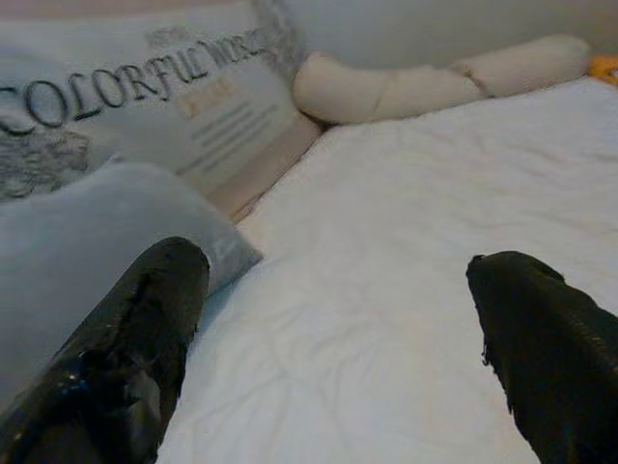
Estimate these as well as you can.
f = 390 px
1. So how far away from us is the spot at pixel (29, 347) in this picture?
The distance from the camera to the spot at pixel (29, 347) is 31.4 centimetres.
2. Find the depth of the spot at pixel (405, 128).
The spot at pixel (405, 128) appears at a camera distance of 93.0 centimetres.
3. Which one's nearer, the spot at pixel (482, 186) or the spot at pixel (286, 390)?
In this photo, of the spot at pixel (482, 186) and the spot at pixel (286, 390), the one closer to the camera is the spot at pixel (286, 390).
4. What's the depth to the spot at pixel (85, 73)?
Seen from the camera, the spot at pixel (85, 73) lies at a depth of 55.4 centimetres.
